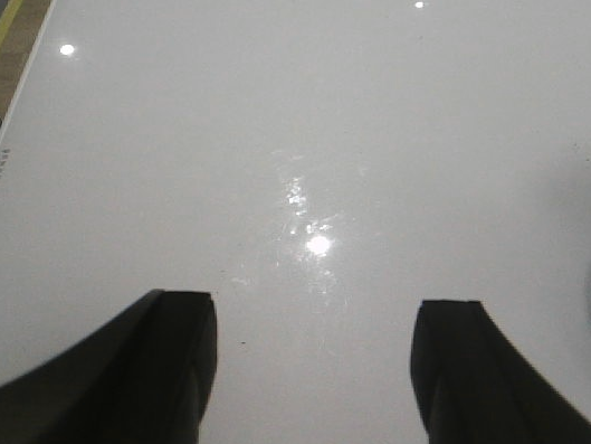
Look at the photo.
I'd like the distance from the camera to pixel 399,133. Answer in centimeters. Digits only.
54.9

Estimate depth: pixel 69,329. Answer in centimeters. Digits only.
47.8

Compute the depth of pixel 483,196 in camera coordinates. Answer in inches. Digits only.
19.6

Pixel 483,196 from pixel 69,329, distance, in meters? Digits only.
0.381

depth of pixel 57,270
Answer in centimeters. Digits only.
51.2

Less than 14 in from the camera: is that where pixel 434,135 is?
nope

